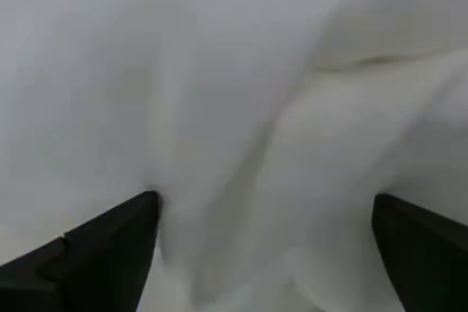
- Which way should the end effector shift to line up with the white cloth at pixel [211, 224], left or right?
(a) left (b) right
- (a) left
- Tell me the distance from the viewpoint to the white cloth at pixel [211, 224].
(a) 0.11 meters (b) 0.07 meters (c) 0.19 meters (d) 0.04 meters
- (a) 0.11 meters
